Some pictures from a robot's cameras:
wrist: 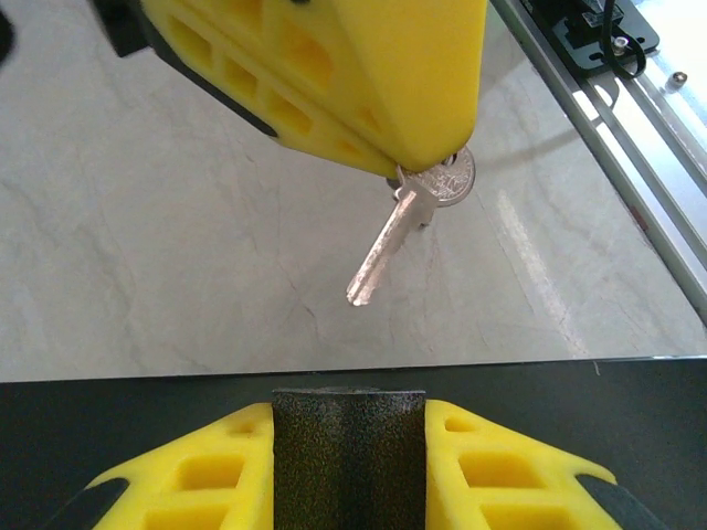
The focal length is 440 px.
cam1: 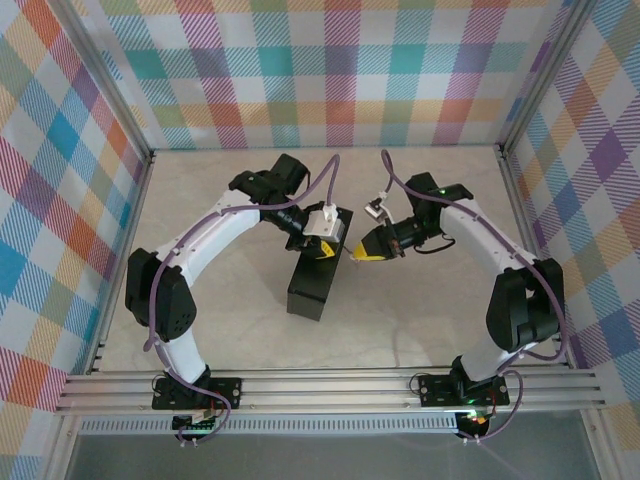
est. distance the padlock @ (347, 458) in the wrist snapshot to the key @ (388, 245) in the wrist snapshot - 42 mm.
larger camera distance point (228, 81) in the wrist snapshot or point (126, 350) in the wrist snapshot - Point (126, 350) in the wrist snapshot.
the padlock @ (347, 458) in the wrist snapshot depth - 84 mm.
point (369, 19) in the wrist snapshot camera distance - 59 mm.
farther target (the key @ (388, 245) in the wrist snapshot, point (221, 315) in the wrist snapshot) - Point (221, 315) in the wrist snapshot.
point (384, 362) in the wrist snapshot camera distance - 288 mm.
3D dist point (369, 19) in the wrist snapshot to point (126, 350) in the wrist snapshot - 316 mm.
